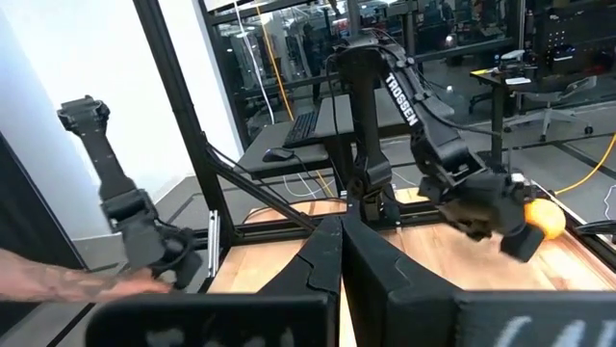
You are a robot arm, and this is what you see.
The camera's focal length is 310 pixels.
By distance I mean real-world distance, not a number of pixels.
> I want to know how far the spot at pixel <342, 249> is from the spot at pixel <567, 194>.
~2647 mm
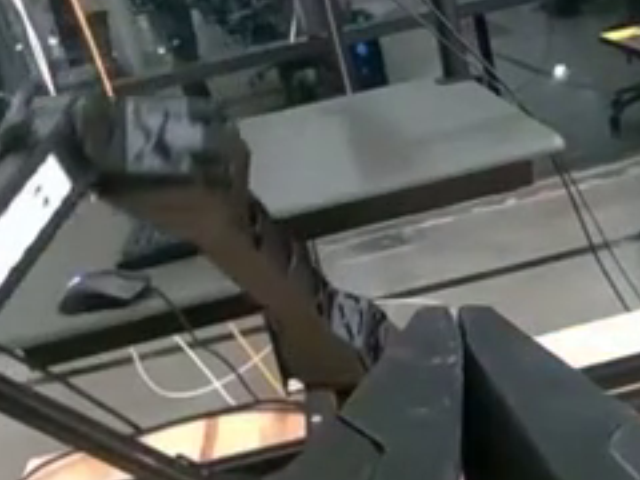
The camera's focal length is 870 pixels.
> I want to know how far the spot at pixel <174, 396> is from the spot at pixel <334, 110>.
~1388 mm
